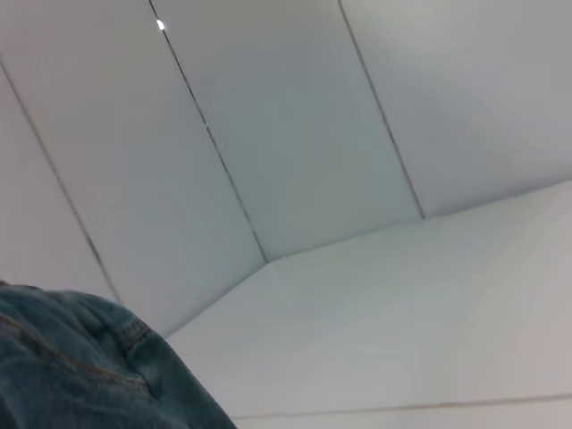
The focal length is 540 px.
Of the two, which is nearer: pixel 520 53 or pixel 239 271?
pixel 520 53

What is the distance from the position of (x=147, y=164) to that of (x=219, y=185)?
15.9 centimetres

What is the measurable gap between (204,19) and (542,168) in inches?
23.88

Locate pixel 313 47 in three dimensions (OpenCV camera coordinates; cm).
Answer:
(3.5, -27.3, 88.2)

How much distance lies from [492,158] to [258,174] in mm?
413

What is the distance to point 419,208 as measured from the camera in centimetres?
89.3

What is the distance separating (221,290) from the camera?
3.270ft

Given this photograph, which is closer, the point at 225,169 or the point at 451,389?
the point at 451,389

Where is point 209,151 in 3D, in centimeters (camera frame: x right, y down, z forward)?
(-15.6, -12.2, 102.7)

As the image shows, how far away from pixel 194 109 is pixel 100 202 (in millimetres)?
273

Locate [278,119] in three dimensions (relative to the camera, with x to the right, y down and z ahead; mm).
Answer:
(-24, -171, 955)

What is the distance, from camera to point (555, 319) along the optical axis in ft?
1.523

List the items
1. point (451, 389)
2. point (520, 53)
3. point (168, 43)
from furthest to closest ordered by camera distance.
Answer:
point (168, 43)
point (520, 53)
point (451, 389)

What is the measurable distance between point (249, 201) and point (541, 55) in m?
0.550

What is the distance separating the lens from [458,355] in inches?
18.43

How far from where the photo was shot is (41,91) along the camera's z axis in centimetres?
79.5

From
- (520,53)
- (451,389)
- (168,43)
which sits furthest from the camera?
(168,43)

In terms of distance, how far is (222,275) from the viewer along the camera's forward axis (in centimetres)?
100.7

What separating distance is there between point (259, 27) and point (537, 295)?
62.6 centimetres

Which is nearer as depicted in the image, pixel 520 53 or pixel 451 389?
pixel 451 389

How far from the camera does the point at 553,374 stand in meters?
0.393

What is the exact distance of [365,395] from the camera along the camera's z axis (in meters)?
0.463

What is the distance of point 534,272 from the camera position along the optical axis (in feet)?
1.849
